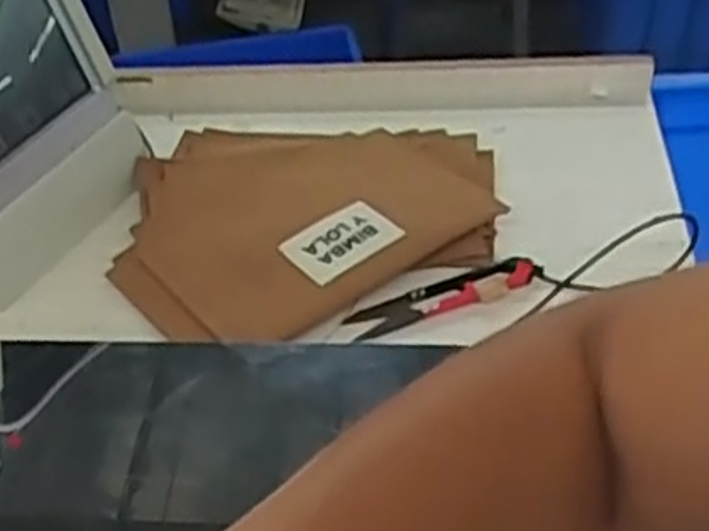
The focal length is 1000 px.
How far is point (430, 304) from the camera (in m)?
0.525
